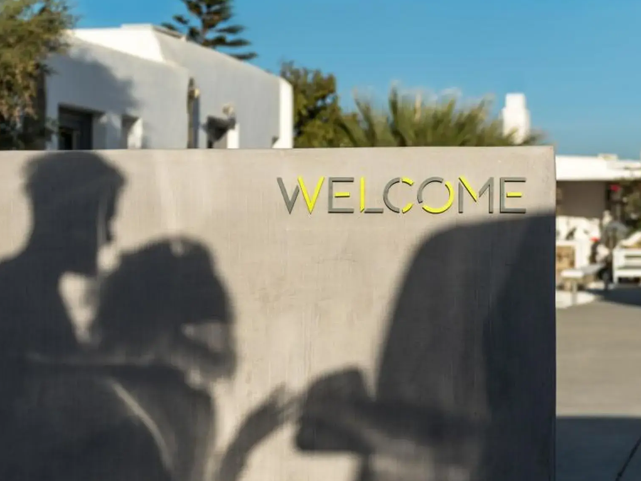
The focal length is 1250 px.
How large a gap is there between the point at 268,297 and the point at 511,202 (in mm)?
1078

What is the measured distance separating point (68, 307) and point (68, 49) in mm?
10357

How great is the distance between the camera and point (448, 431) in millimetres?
5050

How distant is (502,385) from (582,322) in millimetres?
11322

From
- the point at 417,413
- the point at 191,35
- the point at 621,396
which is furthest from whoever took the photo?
the point at 191,35

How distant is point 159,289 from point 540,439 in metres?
1.68

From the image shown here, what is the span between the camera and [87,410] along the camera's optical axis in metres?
5.33

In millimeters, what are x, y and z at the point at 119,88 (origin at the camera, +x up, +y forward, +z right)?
(2119, 17554, -2792)

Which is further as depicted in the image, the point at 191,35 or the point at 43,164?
the point at 191,35

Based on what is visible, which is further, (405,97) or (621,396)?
(405,97)

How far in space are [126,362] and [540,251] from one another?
70.0 inches

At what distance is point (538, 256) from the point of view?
16.3ft

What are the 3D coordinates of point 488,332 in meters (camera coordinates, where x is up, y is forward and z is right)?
(-0.37, 5.02, 0.68)

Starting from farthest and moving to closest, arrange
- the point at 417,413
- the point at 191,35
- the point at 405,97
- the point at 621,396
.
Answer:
the point at 191,35
the point at 405,97
the point at 621,396
the point at 417,413

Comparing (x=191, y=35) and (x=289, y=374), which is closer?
(x=289, y=374)

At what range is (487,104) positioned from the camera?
1815cm

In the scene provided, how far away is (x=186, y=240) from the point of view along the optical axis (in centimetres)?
527

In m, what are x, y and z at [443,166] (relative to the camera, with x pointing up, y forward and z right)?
(0.30, 5.06, 0.50)

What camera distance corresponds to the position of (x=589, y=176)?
29552mm

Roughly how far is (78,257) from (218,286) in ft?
2.03

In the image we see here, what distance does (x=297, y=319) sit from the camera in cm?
520

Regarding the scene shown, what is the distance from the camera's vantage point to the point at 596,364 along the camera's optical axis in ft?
38.3

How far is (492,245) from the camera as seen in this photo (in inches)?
198
